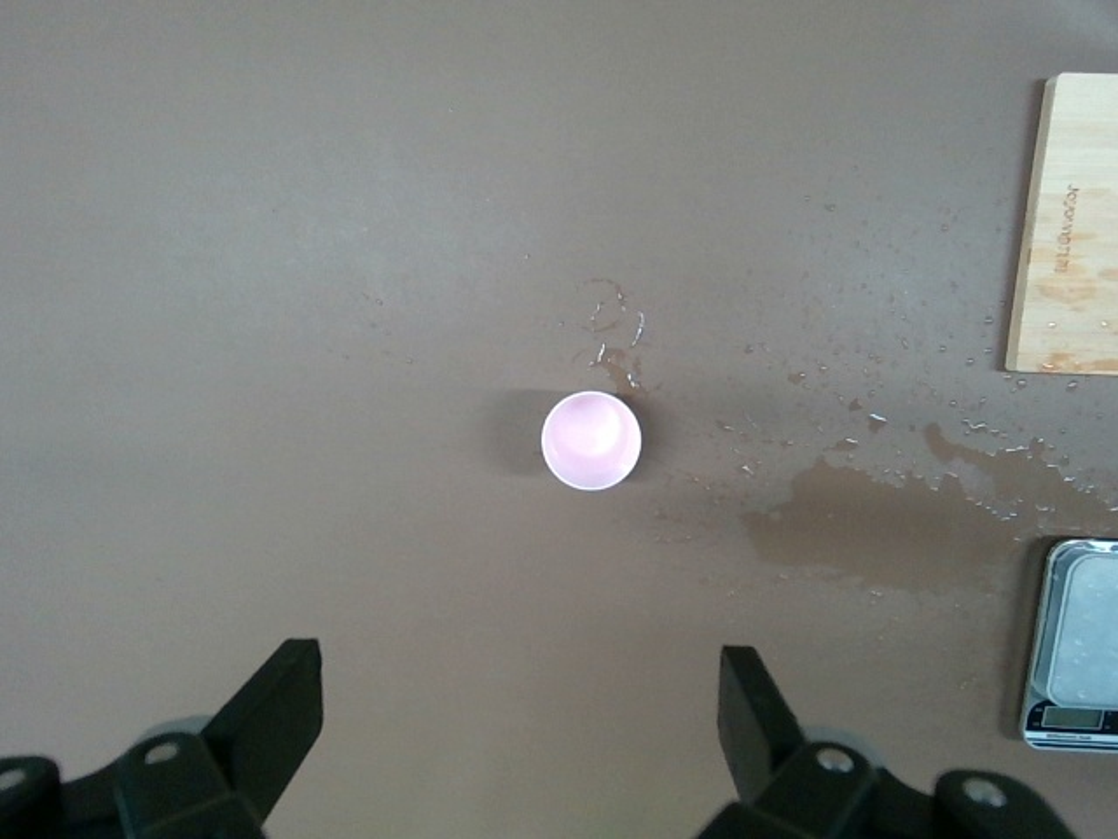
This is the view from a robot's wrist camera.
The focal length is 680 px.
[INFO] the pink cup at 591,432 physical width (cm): 8.0
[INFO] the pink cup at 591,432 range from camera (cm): 59.2
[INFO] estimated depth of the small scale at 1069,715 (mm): 617
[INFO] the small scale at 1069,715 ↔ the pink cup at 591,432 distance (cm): 51.3
